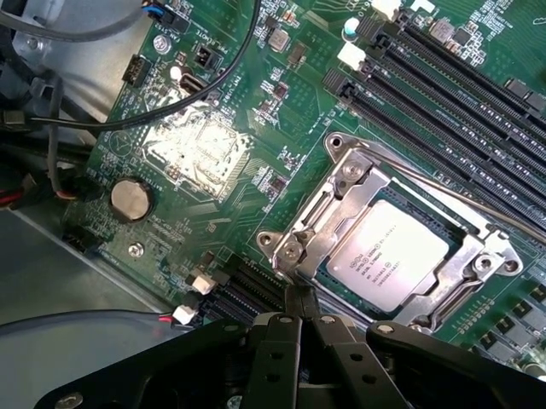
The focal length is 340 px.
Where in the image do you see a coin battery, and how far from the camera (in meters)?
[131, 198], 0.163 meters

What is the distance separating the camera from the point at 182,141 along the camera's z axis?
157 millimetres

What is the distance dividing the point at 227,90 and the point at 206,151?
29 millimetres

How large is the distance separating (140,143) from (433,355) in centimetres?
14.7

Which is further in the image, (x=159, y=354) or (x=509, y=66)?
(x=509, y=66)

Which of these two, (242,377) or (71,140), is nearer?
(242,377)

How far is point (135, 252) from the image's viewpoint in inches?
6.91

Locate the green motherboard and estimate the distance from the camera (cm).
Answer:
[213, 154], 15.6 cm

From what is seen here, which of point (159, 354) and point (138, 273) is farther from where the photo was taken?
point (138, 273)

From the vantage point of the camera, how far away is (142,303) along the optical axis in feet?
0.57

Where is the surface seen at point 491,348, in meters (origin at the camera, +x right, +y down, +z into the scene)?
(0.101, 0.065, 0.153)

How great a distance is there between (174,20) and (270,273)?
0.390ft

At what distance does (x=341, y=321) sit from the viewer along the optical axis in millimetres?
115

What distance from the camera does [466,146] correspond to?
13.5cm

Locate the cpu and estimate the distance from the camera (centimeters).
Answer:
[389, 256], 14.6 centimeters

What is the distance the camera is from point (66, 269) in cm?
16.4

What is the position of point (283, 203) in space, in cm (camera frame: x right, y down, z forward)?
(0.5, -0.2, 15.6)

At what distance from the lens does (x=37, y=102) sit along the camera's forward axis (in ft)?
0.58

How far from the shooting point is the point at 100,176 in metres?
0.17

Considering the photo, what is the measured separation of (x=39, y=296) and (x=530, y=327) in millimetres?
217
